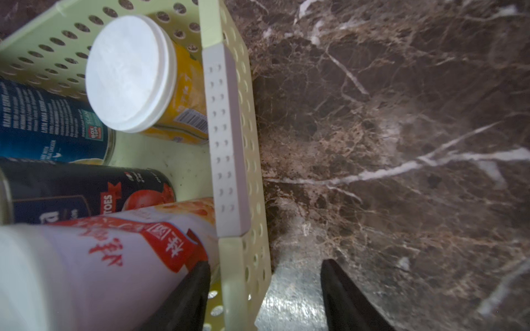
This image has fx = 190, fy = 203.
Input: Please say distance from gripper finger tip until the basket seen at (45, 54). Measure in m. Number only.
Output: 0.235
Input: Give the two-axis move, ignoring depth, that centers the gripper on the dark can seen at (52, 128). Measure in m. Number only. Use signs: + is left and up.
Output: [0.192, 0.042]
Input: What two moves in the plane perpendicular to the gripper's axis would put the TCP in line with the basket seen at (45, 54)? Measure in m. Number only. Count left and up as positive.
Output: [0.183, 0.096]
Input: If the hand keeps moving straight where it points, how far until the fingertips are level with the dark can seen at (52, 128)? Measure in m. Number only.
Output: 0.100
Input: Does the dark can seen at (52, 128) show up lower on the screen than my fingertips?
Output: no
